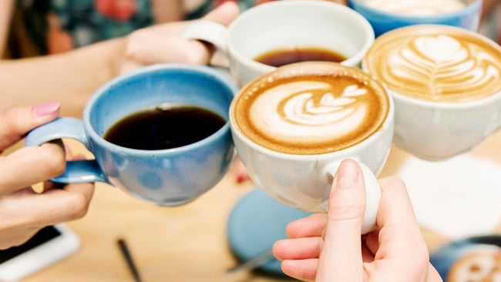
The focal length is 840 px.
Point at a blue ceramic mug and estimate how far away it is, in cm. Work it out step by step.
Location: (149, 164)
Opposite edges: (25, 144), (228, 122)
Apparent size = sqrt((228 - 25)^2 + (144 - 122)^2) = 204 px
Real size: about 14.3 cm
Distance = focal length * real size / apparent size = 840 * 14.3 / 204 = 58.9 cm
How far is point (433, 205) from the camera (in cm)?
73.7
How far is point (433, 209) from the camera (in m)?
0.732
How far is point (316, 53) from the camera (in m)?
0.700
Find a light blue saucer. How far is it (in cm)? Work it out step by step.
Location: (259, 226)
Opposite edges: (246, 260), (270, 198)
Apparent size = sqrt((270 - 246)^2 + (260 - 198)^2) = 66 px
Real size: about 5.6 cm
Distance = focal length * real size / apparent size = 840 * 5.6 / 66 = 71.3 cm
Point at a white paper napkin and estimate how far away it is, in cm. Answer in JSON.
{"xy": [462, 193], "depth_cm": 75.4}
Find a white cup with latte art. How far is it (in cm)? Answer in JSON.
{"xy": [449, 88], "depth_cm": 61.2}
